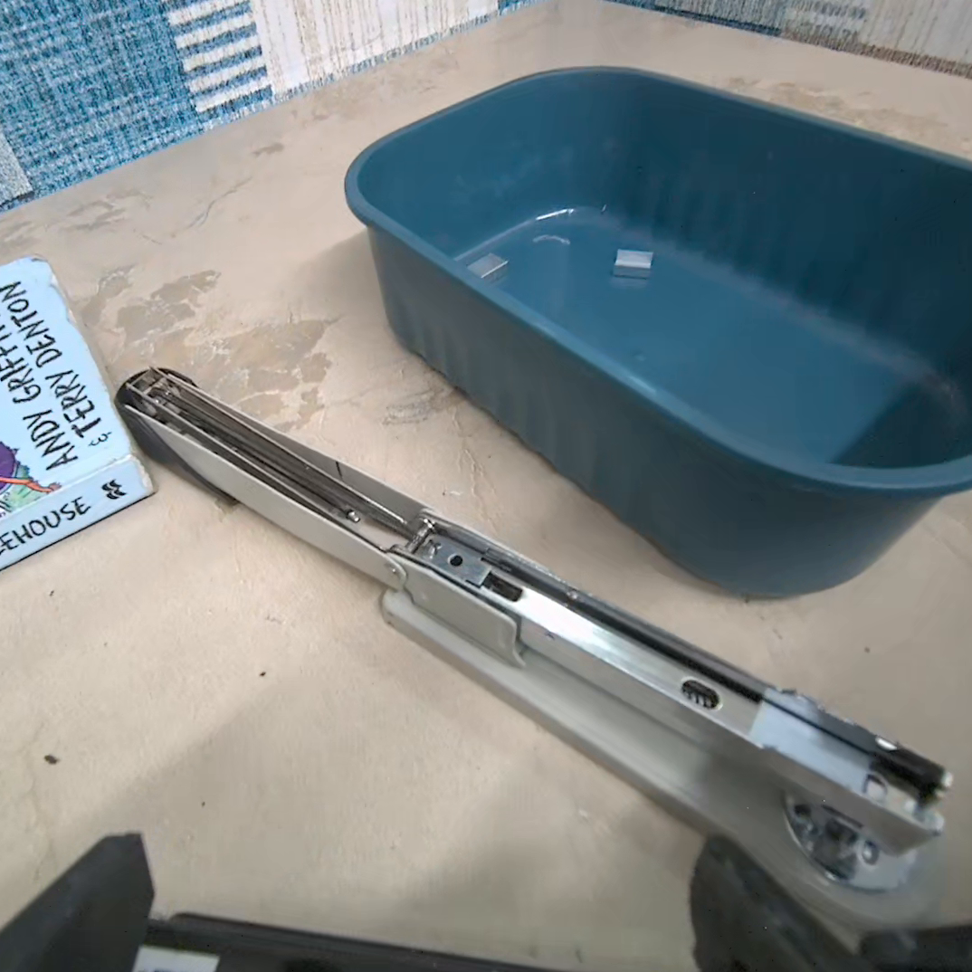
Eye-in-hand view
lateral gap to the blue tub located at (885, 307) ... Right 0.188 metres.
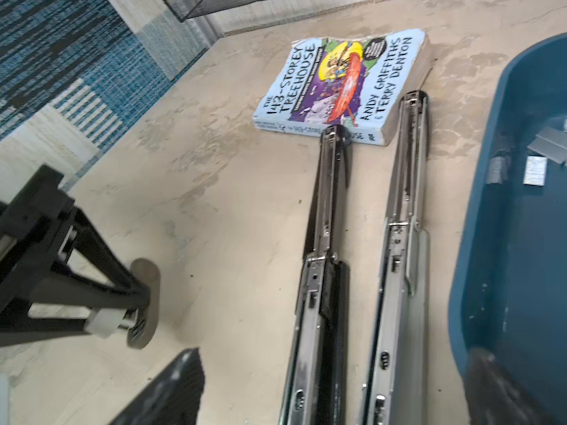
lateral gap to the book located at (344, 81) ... Right 0.016 metres.
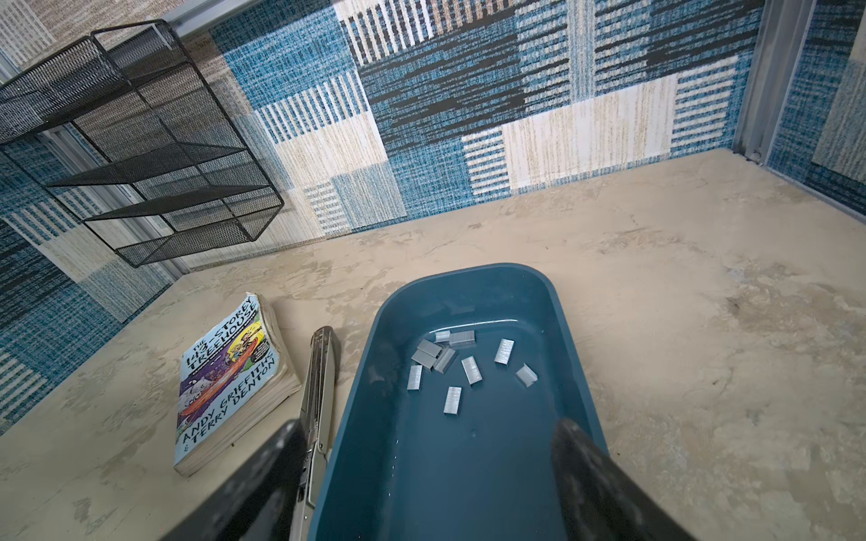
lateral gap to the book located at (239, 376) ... Left 0.215 metres.
